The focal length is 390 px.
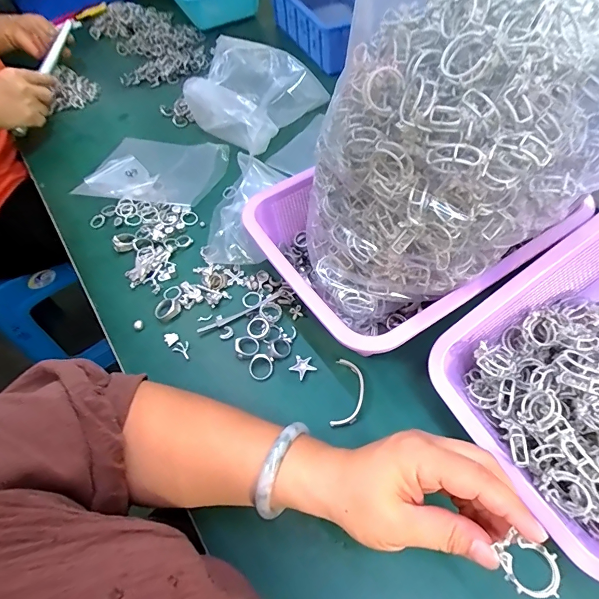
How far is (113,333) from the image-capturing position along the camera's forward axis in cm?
42.7

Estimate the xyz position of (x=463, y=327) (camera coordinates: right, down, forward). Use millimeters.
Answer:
(136, 23, 323)

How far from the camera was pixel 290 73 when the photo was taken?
23.46 inches

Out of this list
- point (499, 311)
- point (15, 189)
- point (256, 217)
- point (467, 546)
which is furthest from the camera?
point (15, 189)

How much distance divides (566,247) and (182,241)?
0.40 m

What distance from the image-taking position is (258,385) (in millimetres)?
377

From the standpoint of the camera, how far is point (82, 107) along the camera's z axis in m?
0.70

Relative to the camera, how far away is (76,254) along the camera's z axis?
499 millimetres

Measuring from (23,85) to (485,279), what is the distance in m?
0.67

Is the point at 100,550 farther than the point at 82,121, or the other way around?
the point at 82,121

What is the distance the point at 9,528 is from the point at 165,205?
41.4 centimetres

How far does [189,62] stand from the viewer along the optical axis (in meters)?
0.75

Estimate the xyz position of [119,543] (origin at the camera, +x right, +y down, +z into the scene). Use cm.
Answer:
(-10.0, 13.5, 21.6)

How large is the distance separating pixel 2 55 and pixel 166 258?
0.53 m

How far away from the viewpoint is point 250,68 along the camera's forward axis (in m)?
0.59

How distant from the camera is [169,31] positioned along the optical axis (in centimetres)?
81.5

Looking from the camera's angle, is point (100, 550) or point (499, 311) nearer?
point (100, 550)

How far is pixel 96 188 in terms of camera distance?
542mm

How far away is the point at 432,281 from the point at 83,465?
289 millimetres

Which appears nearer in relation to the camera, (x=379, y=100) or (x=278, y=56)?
(x=379, y=100)

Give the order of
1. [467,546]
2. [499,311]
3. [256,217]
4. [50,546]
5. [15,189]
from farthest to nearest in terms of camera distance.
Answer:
[15,189]
[256,217]
[499,311]
[467,546]
[50,546]

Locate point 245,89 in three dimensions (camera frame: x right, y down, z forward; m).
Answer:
(-0.082, -0.323, 0.597)

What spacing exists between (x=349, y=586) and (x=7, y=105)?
2.373 ft
